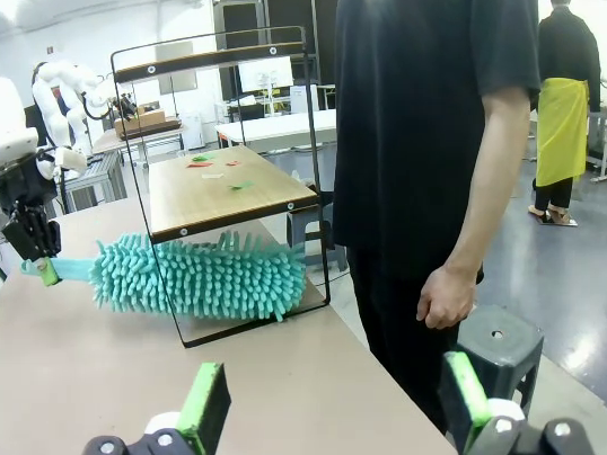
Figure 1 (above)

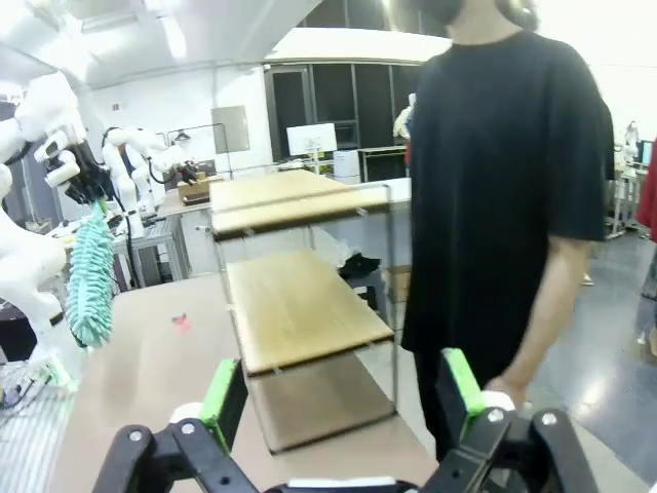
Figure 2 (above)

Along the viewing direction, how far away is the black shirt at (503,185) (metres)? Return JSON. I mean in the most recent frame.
{"result_m": 0.49}
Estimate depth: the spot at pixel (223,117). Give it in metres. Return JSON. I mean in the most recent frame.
{"result_m": 6.28}
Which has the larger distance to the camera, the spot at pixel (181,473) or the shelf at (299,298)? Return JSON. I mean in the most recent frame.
{"result": "shelf at (299,298)"}
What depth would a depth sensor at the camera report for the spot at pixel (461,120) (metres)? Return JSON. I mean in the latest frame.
{"result_m": 0.52}
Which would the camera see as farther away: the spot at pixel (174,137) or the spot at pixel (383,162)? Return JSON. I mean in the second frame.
{"result": "spot at pixel (383,162)"}
